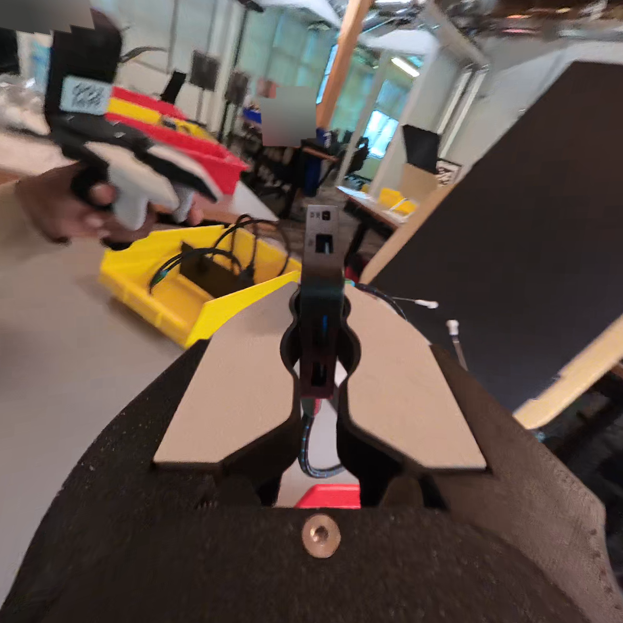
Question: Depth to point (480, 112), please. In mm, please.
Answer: about 4529 millimeters

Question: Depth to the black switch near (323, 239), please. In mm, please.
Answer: about 113 millimeters

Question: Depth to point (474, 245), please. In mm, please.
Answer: about 458 millimeters

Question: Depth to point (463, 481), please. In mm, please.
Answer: about 61 millimeters

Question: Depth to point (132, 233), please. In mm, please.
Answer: about 332 millimeters

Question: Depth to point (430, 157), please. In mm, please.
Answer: about 1932 millimeters

